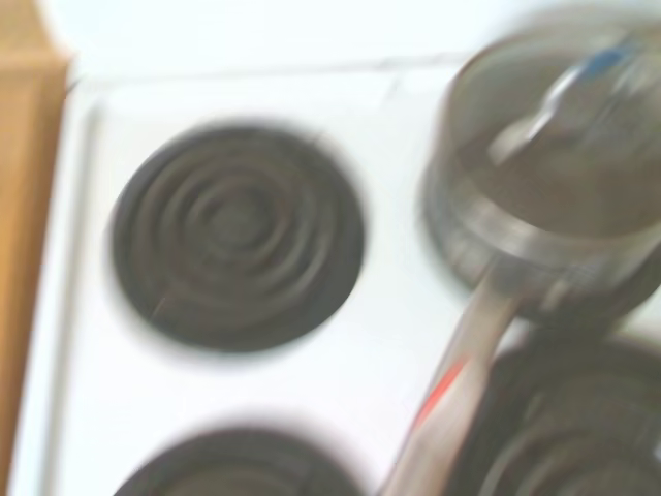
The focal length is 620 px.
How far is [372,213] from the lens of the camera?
1.542ft

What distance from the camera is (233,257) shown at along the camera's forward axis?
44.5cm

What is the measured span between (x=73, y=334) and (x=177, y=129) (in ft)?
0.578

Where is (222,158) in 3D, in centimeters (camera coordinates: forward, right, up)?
(47.6, -9.0, 7.1)

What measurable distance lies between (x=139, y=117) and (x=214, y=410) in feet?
0.805

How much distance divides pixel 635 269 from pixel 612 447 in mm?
116

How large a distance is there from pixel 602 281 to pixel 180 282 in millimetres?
282

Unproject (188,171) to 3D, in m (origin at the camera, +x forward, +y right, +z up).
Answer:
(0.474, -0.115, 0.062)

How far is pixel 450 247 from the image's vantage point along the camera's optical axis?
0.420 metres

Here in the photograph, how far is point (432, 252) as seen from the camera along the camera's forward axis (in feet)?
1.485

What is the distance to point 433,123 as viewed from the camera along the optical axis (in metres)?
0.504

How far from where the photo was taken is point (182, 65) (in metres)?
0.503

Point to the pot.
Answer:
[547,222]

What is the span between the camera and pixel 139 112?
0.505m

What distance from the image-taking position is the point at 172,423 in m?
0.410
